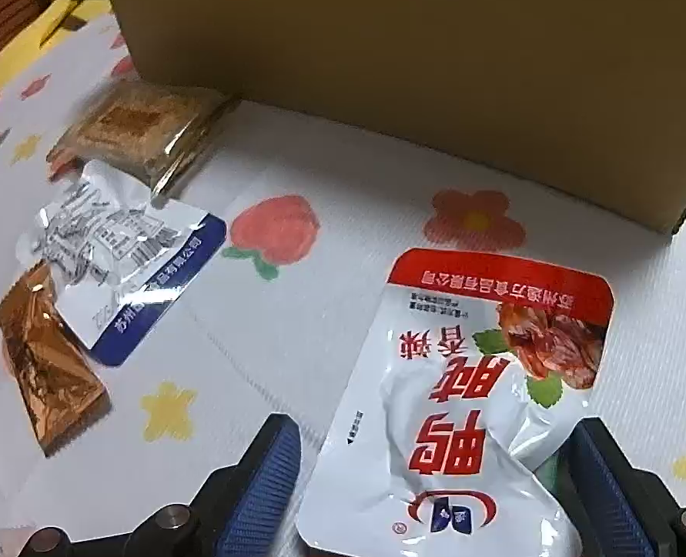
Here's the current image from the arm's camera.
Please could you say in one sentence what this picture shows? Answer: It shows a gripper reaching towards packaged snacks on a patterned tablecloth, with a cardboard box nearby.
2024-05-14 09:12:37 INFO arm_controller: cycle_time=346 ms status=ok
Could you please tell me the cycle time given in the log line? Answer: 346 ms
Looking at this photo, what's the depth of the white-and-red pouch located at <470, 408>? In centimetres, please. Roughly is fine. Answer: 11 centimetres
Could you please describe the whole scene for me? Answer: Several packaged snacks lie on a white tablecloth printed with colourful flowers and fruit, with a plain brown cardboard box behind them. A white-and-red pouch with Chinese writing is between the dark gripper fingers at the bottom. To the left are a white-and-blue pouch, a shiny orange-brown foil packet and a clear-wrapped brown item.
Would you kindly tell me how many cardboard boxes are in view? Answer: There is one cardboard box in view.
